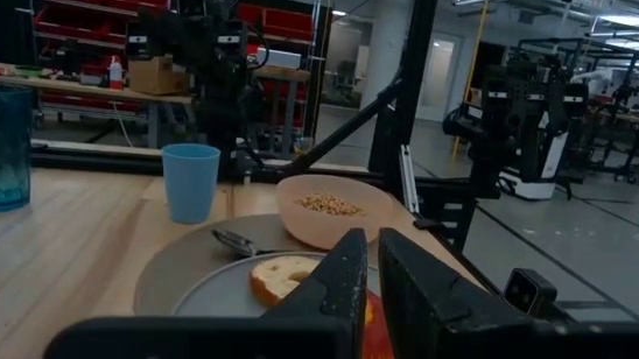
Q1. For my depth test, please say which of the surface at [25, 122] and the surface at [91, 55] is the farther object.
Options: the surface at [91, 55] | the surface at [25, 122]
A1. the surface at [91, 55]

Q2. Compare the depth of the surface at [578, 227] and the surface at [518, 257]. Which is farther?
Options: the surface at [578, 227] | the surface at [518, 257]
A2. the surface at [578, 227]

Q3. Who's farther from the camera here, the surface at [633, 107] or the surface at [619, 280]?
Options: the surface at [619, 280] | the surface at [633, 107]
A3. the surface at [633, 107]

Q4. Guess how far the surface at [606, 155] is from the lens.
Options: 11.55 m | 17.64 m | 4.96 m | 7.57 m
A4. 4.96 m

Q5. how far the surface at [578, 227] from the surface at [619, 280]
Options: 1.07 m | 1.63 m | 2.50 m | 3.82 m
A5. 1.07 m

Q6. Taking depth into account, what's the distance between the surface at [91, 55] and the surface at [633, 107]?
Options: 3.27 m | 6.24 m
A6. 6.24 m

